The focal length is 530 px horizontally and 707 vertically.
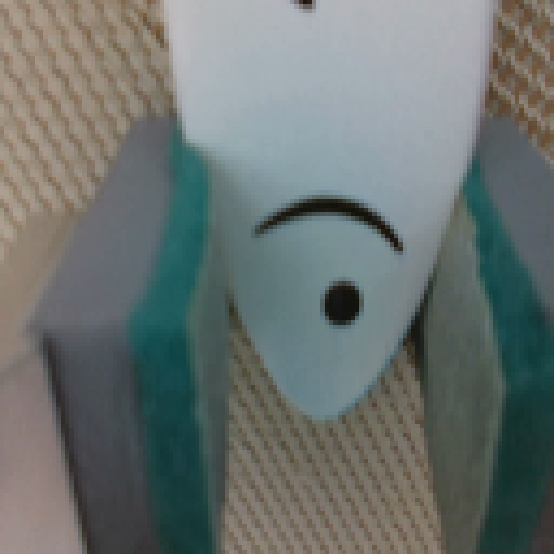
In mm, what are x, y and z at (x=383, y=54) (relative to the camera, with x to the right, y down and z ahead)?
(11, -18, 55)

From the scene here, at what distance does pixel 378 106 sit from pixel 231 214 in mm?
19

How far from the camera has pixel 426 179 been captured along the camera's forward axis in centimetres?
6.1

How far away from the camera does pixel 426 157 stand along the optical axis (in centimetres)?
6.0

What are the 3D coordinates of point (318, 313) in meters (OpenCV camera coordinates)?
(0.005, 0.003, 0.069)

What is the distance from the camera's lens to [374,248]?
0.065m

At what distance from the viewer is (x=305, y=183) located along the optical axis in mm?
61

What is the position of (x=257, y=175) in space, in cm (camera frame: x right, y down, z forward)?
(-0.2, -0.9, 6.1)

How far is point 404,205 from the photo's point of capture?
0.062 metres

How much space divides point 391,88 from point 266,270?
2.2cm

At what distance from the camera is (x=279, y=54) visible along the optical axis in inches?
2.19

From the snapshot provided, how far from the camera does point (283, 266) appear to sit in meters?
0.066

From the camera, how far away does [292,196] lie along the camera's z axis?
0.062 meters

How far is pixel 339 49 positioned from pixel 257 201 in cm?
1.6

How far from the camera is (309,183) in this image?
61 mm
